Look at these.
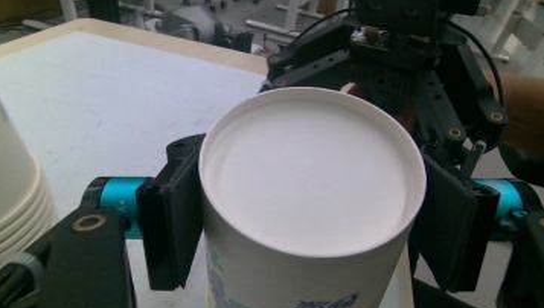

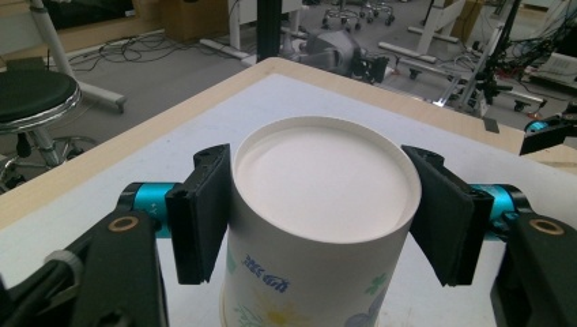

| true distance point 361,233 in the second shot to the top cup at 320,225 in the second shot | 1 cm |
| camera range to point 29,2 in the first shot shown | 209 cm |
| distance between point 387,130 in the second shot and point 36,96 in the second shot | 96 cm |
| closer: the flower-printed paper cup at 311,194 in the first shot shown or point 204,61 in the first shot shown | the flower-printed paper cup at 311,194 in the first shot shown |
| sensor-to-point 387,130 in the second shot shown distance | 44 cm |
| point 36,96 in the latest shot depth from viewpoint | 83 cm |
